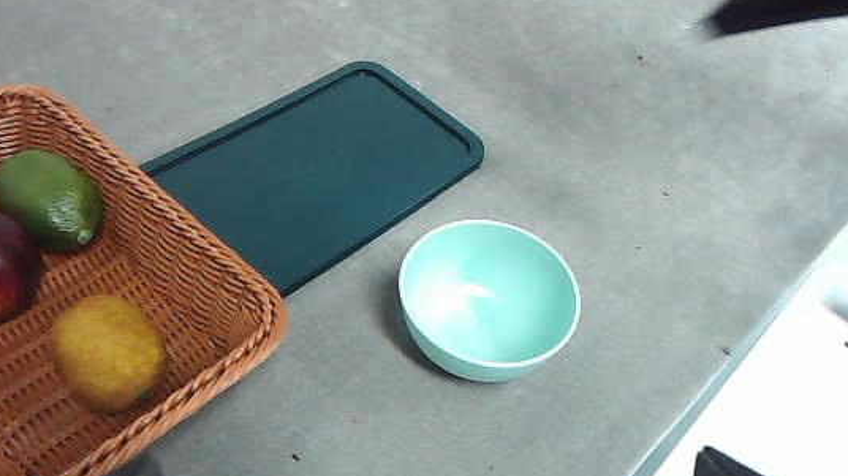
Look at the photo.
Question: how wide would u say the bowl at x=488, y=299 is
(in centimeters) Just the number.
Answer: 11.8

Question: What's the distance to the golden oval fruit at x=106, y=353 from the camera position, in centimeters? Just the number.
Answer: 40.1

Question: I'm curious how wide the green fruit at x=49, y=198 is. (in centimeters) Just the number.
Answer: 5.1

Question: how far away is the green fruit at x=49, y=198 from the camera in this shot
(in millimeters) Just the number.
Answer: 453

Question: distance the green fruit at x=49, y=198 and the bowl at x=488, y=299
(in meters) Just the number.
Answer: 0.296

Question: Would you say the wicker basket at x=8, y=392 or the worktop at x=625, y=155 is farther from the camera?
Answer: worktop

